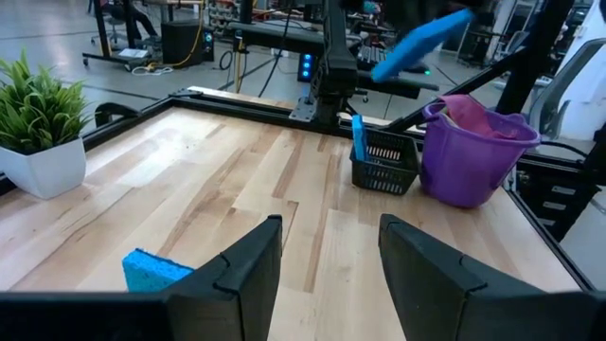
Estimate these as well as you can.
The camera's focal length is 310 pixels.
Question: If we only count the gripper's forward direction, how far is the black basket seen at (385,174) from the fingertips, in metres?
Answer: 0.360 m ahead.

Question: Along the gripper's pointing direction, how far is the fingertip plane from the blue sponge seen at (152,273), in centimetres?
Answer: About 10.0 cm along the axis.

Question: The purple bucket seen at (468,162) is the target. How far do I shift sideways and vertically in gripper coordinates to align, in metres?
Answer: Aligning the claw with the purple bucket seen at (468,162) in the tool frame takes 0.221 m to the right and 0.079 m down.

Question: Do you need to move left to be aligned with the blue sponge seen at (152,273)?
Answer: Yes.

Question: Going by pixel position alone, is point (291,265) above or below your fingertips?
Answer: Point (291,265) appears below the fingertips in the image.

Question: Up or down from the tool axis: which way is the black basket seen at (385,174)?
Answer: To aim directly at the black basket seen at (385,174), the end effector must shift, in its own frame, down.

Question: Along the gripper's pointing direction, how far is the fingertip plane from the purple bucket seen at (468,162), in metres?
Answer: The purple bucket seen at (468,162) is 0.321 m ahead.

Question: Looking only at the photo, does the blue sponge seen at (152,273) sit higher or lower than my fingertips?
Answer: In the photo, the blue sponge seen at (152,273) appears lower than the fingertips.

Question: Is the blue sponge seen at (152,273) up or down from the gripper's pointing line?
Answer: In the gripper's own frame, pointing straight at the blue sponge seen at (152,273) requires the gripper to move down.

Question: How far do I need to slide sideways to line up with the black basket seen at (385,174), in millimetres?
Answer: Close to 115 mm to the right.

